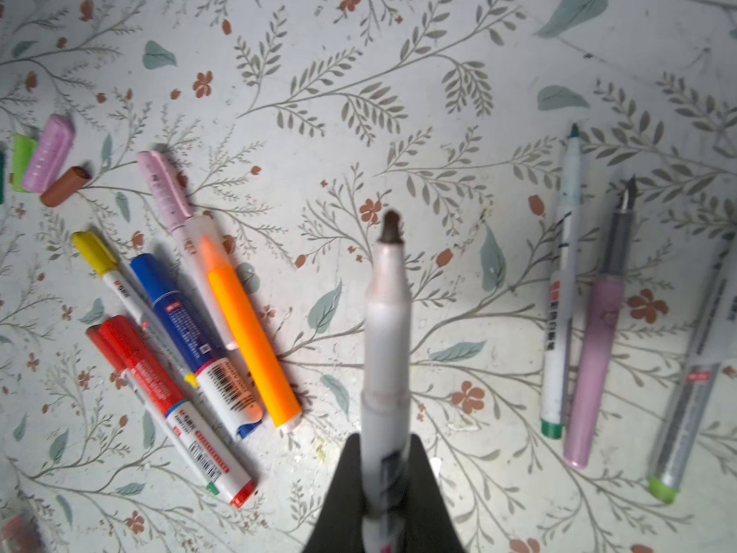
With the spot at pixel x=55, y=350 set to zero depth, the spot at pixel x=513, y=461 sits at -4.2 inches.
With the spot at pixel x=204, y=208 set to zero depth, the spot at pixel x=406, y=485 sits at -5.7 inches.
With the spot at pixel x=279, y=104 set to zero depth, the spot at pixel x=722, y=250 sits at -2.7 inches.
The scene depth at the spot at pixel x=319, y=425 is 7.6 inches.
